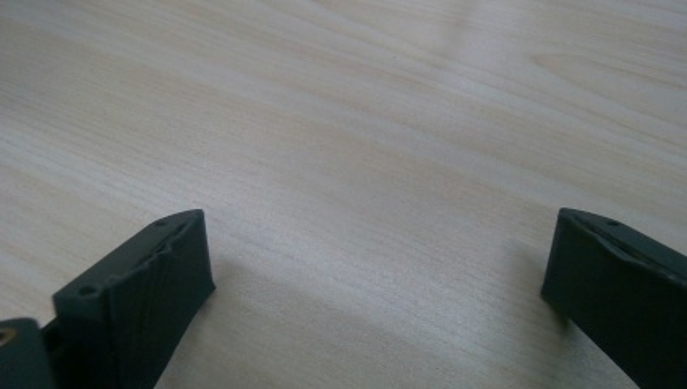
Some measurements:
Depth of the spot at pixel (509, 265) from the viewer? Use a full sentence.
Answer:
The spot at pixel (509, 265) is at a depth of 104 millimeters.
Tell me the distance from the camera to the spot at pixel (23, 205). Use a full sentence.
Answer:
From the look of it, the spot at pixel (23, 205) is 114 millimeters from the camera.
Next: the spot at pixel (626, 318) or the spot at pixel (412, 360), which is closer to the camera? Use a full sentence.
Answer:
Between the spot at pixel (626, 318) and the spot at pixel (412, 360), the one that comes first in depth is the spot at pixel (626, 318).
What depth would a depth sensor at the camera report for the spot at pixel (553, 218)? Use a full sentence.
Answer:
The spot at pixel (553, 218) appears at a camera distance of 110 millimeters.
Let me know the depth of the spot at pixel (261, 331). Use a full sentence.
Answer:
From the lens, the spot at pixel (261, 331) is about 96 millimeters away.
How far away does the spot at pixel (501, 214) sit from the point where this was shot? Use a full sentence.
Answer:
The camera sees the spot at pixel (501, 214) at a depth of 111 millimeters.
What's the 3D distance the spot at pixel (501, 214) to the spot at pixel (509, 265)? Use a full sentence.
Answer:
Measured point to point, the spot at pixel (501, 214) and the spot at pixel (509, 265) are 16 millimeters apart.
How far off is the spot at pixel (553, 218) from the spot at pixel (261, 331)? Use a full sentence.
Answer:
Going straight from the spot at pixel (261, 331) to the spot at pixel (553, 218) covers 94 millimeters.
